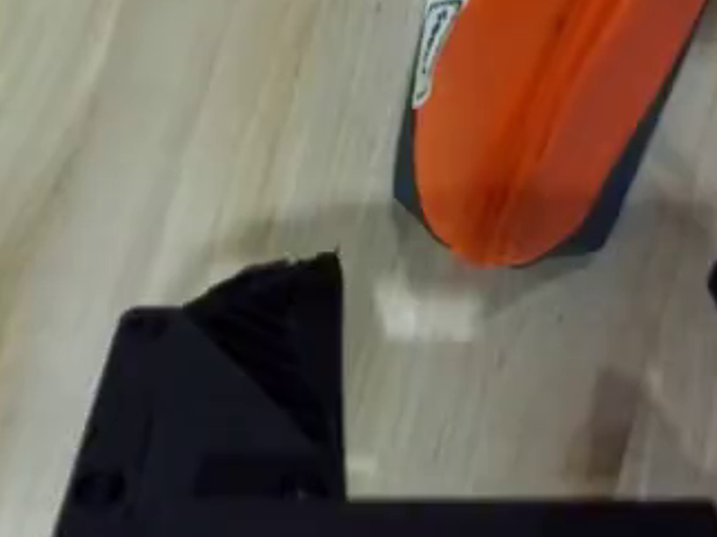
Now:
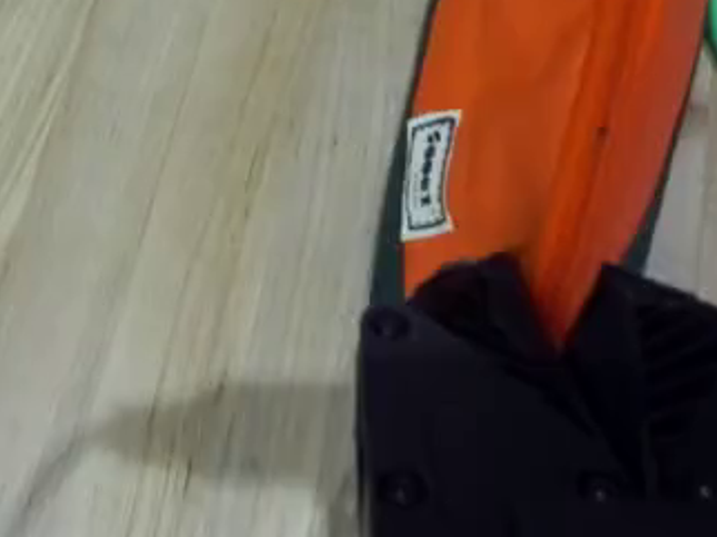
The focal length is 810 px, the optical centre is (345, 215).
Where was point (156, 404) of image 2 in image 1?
[215, 235]
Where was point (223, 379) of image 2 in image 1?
[271, 216]
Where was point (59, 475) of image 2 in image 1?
[136, 287]
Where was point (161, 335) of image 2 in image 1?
[220, 177]
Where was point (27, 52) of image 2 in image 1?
out of view
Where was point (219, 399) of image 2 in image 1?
[266, 235]
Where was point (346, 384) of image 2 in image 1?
[374, 227]
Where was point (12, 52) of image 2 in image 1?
out of view
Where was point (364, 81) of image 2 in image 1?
out of view
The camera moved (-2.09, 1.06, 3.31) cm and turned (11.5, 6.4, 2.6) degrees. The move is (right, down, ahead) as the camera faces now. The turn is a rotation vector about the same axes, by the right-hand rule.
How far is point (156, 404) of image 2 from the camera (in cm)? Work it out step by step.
Same point in image 1: (215, 235)
Lens distortion: small
Without the rotation = (215, 235) rotated by (-11.5, -6.4, -2.6) degrees = (120, 412)
Disparity in x = 120 - 156 = -36 px
Pixels from centre = 120 - 345 = -225 px
Depth = (focal length × move right - pixels from centre × move ahead) / disparity = (810 × (-2.09) - (-225) × 3.31) / (-36) = (-1692.9 - (-744.75)) / (-36) = -948.15 / (-36) = 26.3 cm
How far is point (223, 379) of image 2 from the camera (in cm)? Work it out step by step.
Same point in image 1: (271, 216)
Lens distortion: small
Without the rotation = (271, 216) rotated by (-11.5, -6.4, -2.6) degrees = (179, 388)
Disparity in x = 179 - 223 = -44 px
Pixels from centre = 179 - 345 = -166 px
Depth = (focal length × move right - pixels from centre × move ahead) / disparity = (810 × (-2.09) - (-166) × 3.31) / (-44) = (-1692.9 - (-549.46)) / (-44) = -1143.44 / (-44) = 26.0 cm
